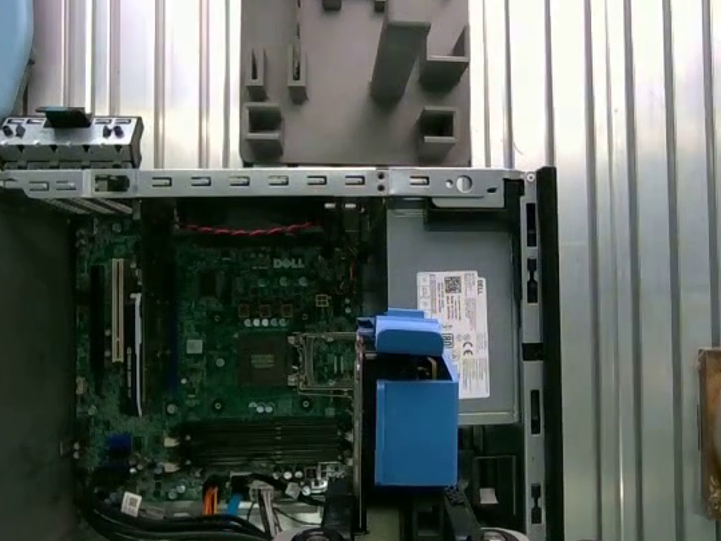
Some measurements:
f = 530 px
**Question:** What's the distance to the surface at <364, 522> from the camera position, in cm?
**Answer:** Close to 13.4cm.

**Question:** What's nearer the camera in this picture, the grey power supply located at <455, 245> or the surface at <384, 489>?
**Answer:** The surface at <384, 489>, I think.

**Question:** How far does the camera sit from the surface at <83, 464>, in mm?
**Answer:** Close to 438mm.

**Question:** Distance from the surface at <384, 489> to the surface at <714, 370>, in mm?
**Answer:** Roughly 473mm.

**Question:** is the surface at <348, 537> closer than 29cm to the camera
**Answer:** Yes.

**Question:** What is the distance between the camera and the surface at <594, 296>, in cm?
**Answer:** Approximately 48.7cm.

